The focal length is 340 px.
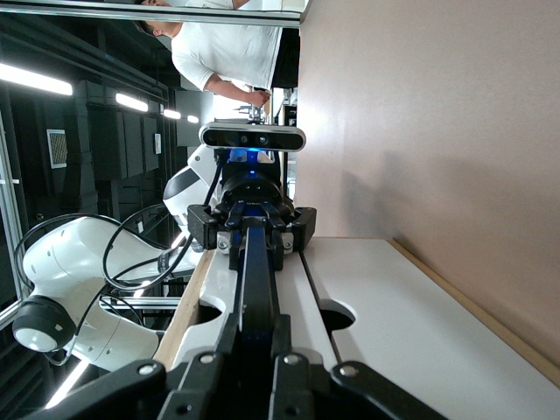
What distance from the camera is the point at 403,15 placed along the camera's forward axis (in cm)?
36.3

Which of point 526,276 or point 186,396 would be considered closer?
point 186,396

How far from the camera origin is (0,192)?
52.63 inches

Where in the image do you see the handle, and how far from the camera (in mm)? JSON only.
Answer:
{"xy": [254, 272], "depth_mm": 180}

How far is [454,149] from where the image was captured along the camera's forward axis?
0.268 meters

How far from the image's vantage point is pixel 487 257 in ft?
0.747

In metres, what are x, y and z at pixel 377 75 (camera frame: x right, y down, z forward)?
(0.125, -0.178, 0.441)

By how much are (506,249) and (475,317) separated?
46 millimetres

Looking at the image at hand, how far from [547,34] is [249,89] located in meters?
2.042

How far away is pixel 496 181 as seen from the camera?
0.220 meters

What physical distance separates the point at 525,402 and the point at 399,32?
1.192 ft

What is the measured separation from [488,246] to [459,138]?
0.087 meters

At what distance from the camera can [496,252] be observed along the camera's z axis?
21.9cm

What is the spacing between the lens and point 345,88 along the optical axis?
602 mm

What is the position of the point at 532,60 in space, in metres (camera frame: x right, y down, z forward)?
(0.143, -0.086, 0.192)

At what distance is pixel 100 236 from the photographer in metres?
0.515

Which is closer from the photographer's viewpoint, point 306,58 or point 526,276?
point 526,276

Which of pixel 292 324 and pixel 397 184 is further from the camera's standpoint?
pixel 397 184
